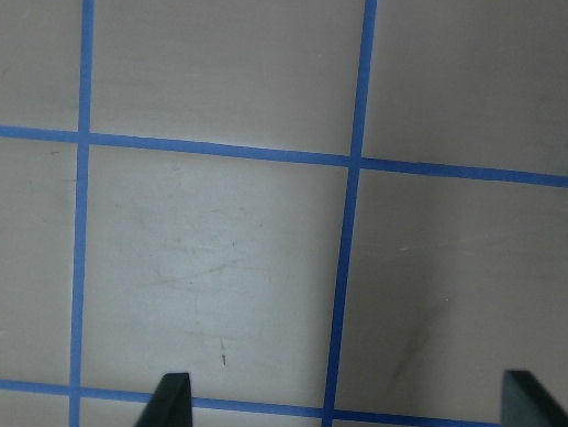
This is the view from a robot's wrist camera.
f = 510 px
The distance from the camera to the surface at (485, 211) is 0.449 meters.
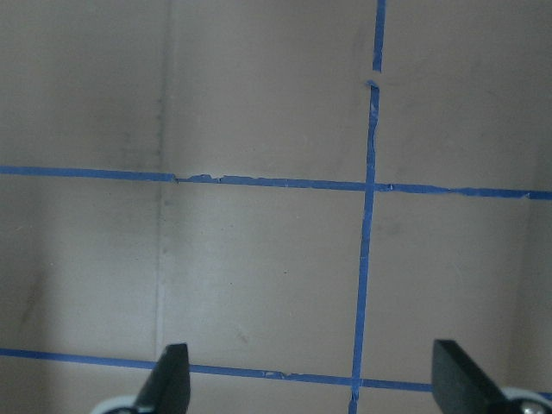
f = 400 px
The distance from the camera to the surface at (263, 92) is 0.472 meters.
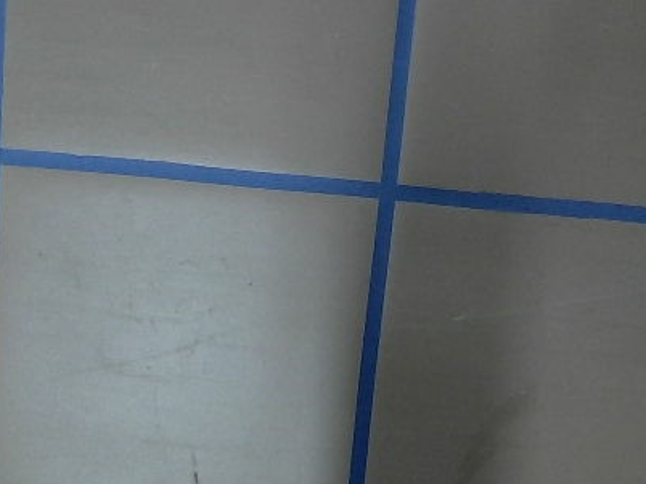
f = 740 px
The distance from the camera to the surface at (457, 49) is 0.442 meters.
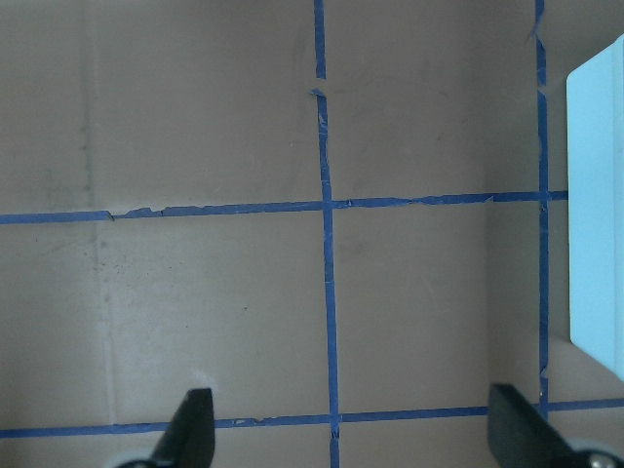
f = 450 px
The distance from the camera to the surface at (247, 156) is 0.485 meters.
